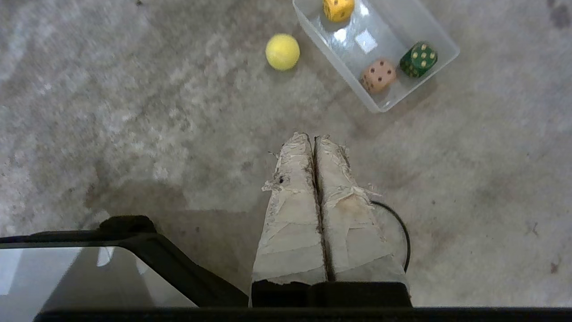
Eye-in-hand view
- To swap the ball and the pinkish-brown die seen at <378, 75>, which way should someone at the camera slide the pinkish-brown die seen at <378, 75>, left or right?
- Left.
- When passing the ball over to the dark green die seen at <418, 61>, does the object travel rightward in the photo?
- Yes.
